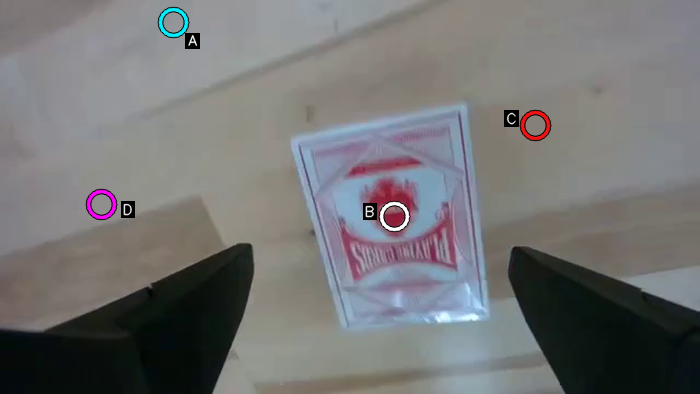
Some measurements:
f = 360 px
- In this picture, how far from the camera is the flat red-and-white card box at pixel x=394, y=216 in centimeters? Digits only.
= 16.1
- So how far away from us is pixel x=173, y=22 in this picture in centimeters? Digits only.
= 14.4
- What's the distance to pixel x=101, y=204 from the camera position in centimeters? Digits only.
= 18.3
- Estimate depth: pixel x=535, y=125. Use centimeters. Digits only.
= 13.9
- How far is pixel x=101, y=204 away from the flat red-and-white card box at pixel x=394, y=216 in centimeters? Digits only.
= 15.1
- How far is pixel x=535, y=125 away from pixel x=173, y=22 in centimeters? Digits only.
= 15.2
